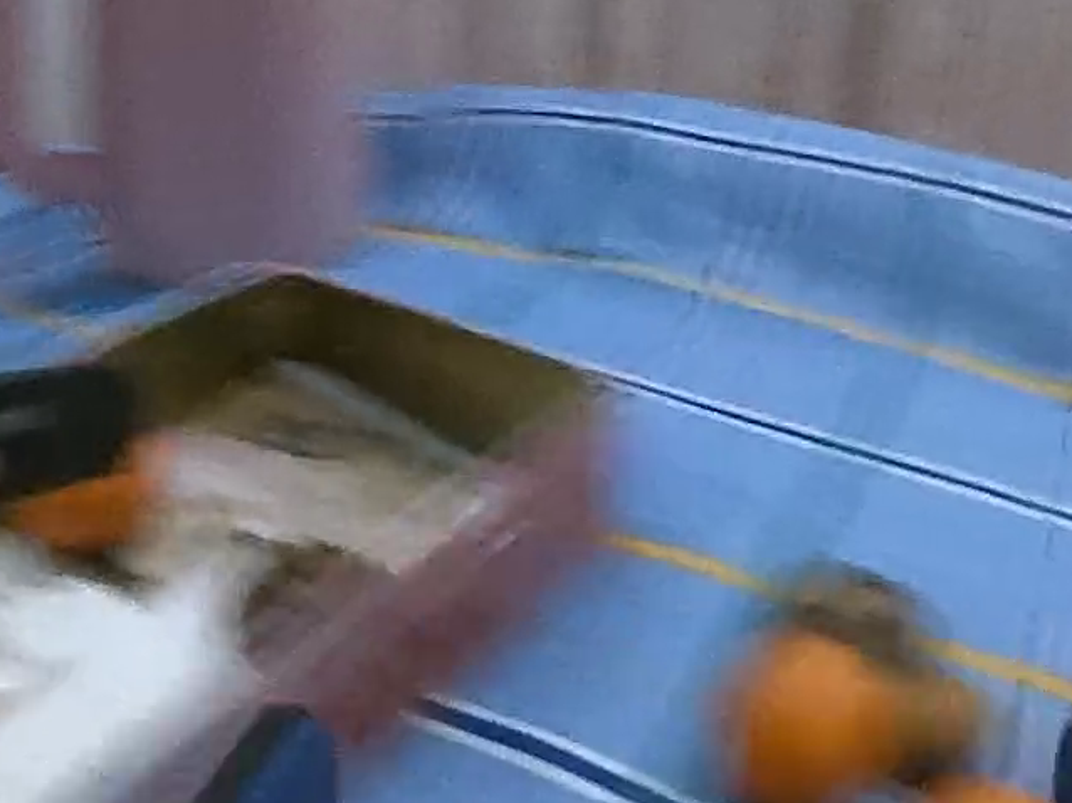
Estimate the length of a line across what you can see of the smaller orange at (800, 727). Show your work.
Actual size: about 3.6 cm
Edge pixels: (731, 686), (884, 777)
Apparent size = sqrt((884 - 731)^2 + (777 - 686)^2) = 178 px
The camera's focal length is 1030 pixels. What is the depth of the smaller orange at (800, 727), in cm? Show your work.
Distance from the camera = focal length * actual size / apparent size = 1030 * 3.6 / 178 = 20.8 cm
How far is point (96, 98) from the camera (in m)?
0.377
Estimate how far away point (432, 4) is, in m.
0.990
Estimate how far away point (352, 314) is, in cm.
31.5
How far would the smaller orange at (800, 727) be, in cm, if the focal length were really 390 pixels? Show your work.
Distance from the camera = focal length * actual size / apparent size = 390 * 3.6 / 178 = 7.9 cm
